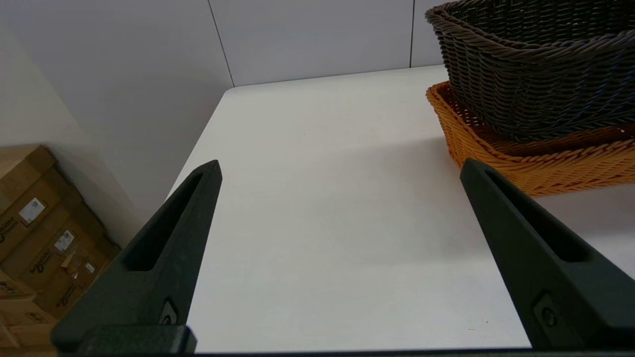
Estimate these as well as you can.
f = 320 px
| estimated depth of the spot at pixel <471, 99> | 374 mm |
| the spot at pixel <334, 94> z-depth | 628 mm |
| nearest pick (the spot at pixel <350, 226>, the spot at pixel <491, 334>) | the spot at pixel <491, 334> |
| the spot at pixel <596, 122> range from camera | 345 mm |
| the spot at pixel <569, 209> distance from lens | 372 mm |
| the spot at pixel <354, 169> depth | 458 mm |
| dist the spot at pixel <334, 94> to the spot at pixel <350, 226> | 334 mm |
